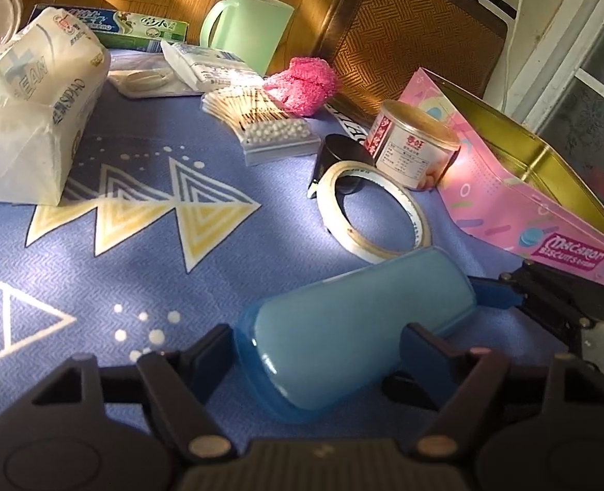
Tell me if the point at x=393, y=263 is nearer to the camera than 3.6 in.
1. No
2. Yes
1. No
ok so the point at x=501, y=201 and the point at x=39, y=260, which one is further away from the camera in this shot
1. the point at x=39, y=260
2. the point at x=501, y=201
2. the point at x=501, y=201
What's the distance from my viewpoint to the point at x=269, y=114?
1. 11.6 in
2. 44.5 in
3. 5.9 in
4. 22.7 in
1. 11.6 in
How far away does the point at x=136, y=41 sit from the point where this was shot?
1. 14.4 in
2. 6.7 in
3. 3.1 in
4. 1.4 in
1. 14.4 in
